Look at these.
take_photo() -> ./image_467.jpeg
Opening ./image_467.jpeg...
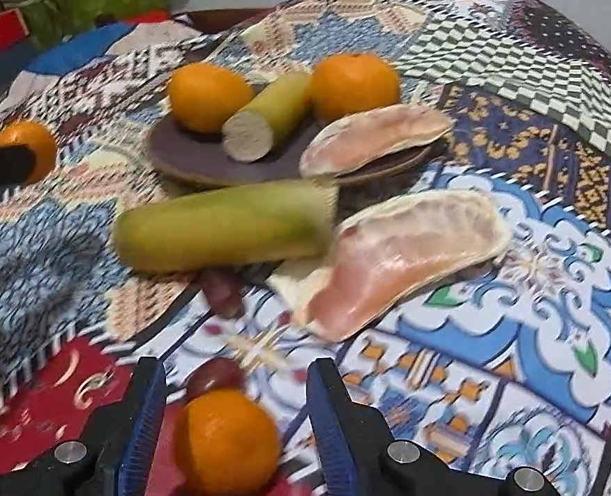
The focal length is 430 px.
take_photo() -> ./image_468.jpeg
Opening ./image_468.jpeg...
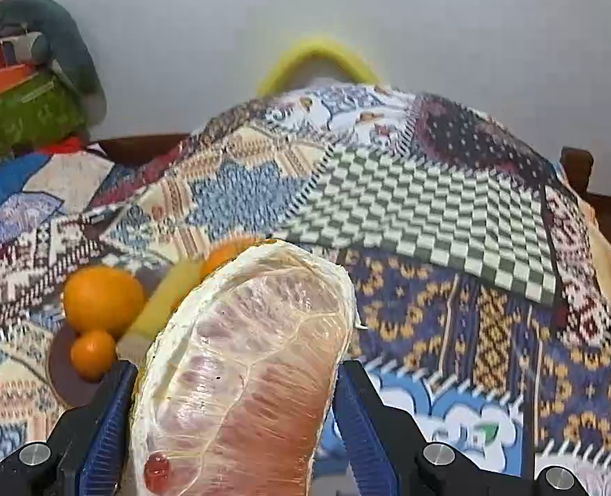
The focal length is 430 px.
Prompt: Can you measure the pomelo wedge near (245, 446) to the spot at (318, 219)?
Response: 12.7 inches

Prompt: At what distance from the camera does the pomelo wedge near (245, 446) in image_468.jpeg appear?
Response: 3.6 inches

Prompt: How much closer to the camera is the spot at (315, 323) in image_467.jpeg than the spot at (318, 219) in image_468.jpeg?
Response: 8.8 inches

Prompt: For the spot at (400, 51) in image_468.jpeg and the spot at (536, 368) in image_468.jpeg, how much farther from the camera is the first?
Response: 38.8 inches

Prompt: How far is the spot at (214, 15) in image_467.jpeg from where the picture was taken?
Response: 35.4 inches

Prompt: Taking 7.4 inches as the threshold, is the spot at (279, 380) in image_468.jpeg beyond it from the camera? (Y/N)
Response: N

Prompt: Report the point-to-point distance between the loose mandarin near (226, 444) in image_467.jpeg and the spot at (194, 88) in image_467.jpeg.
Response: 9.4 inches

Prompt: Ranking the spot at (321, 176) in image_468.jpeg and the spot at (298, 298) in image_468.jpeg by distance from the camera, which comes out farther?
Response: the spot at (321, 176) in image_468.jpeg

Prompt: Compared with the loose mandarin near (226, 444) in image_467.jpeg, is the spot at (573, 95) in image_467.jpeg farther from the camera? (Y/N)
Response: Y

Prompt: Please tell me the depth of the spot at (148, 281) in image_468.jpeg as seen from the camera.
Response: 13.2 inches

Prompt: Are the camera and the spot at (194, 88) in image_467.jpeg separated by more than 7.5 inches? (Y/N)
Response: Y

